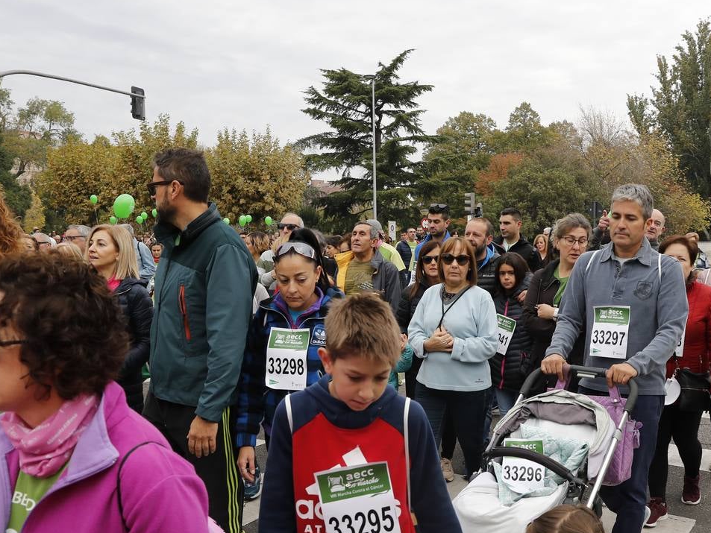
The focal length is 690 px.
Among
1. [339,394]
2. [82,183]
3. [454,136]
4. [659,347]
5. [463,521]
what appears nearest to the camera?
[339,394]

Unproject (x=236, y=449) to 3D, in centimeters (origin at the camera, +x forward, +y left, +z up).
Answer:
(360, 62, -95)

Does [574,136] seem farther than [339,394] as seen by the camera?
Yes

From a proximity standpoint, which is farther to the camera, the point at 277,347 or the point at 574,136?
the point at 574,136

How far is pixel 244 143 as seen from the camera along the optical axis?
118ft

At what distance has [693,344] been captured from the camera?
489 cm

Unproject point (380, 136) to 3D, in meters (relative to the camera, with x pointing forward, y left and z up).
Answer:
(44.46, -1.62, 8.43)

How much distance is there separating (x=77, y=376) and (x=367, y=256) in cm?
588

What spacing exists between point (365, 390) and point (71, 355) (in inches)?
36.1

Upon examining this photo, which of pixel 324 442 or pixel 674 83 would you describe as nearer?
pixel 324 442

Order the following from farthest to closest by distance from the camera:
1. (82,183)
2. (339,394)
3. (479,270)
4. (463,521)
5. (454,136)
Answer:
1. (454,136)
2. (82,183)
3. (479,270)
4. (463,521)
5. (339,394)

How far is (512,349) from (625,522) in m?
1.99

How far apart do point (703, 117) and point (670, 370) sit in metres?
49.0

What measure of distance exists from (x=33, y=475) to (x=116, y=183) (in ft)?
119

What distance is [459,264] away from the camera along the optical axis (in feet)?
16.0

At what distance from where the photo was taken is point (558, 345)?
4.07m

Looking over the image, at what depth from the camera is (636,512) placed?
3837 millimetres

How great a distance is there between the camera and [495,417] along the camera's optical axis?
731cm

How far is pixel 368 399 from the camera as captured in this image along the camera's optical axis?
2155 mm

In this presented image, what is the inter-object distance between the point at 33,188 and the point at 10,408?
6211 cm

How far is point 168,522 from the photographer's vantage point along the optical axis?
57.0 inches

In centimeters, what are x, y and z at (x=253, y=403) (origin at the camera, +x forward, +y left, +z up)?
(370, 54, -73)

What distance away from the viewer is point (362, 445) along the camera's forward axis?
2.20 metres
